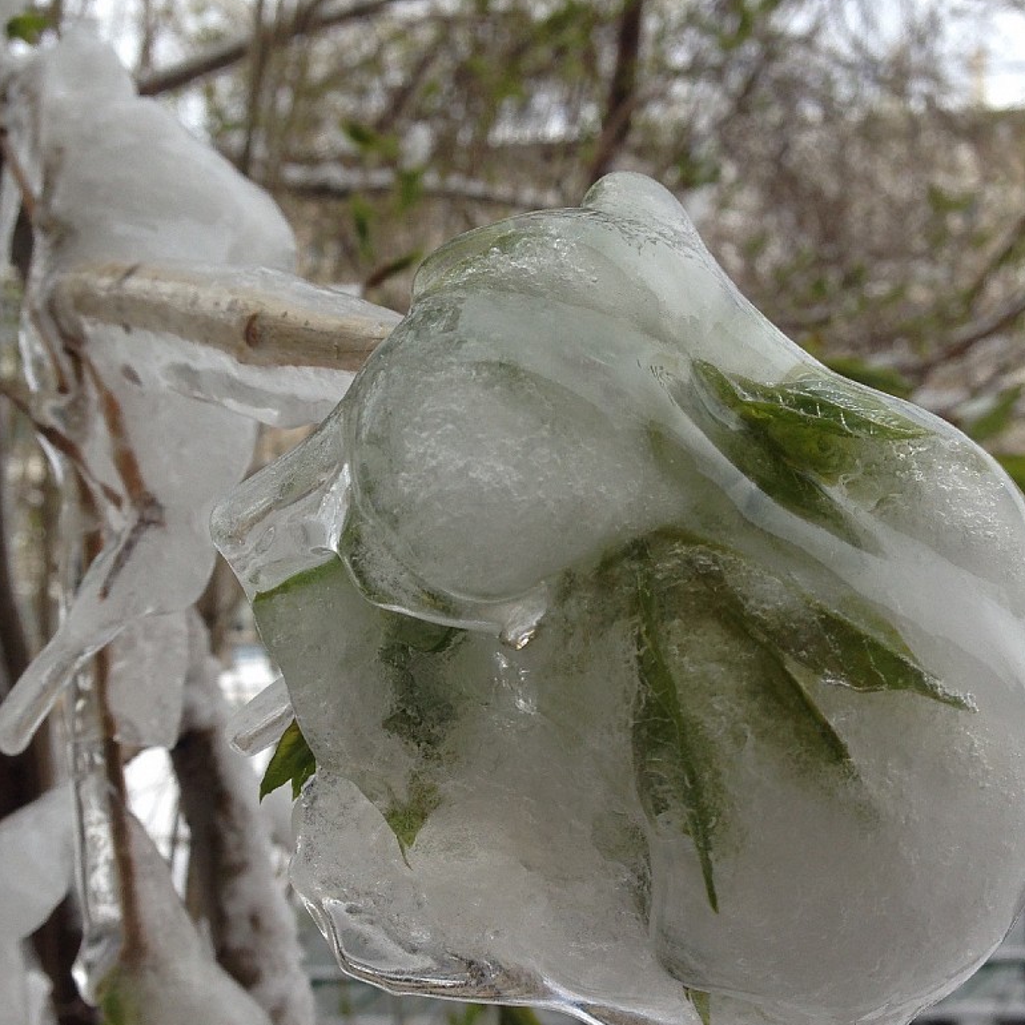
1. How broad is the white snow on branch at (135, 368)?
6.9 centimetres
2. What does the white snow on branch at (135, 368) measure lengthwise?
15.3 centimetres
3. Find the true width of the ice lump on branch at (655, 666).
11.0 centimetres
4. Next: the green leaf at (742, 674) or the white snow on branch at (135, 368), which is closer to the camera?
the green leaf
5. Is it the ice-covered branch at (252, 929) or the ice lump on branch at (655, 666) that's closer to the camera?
the ice lump on branch
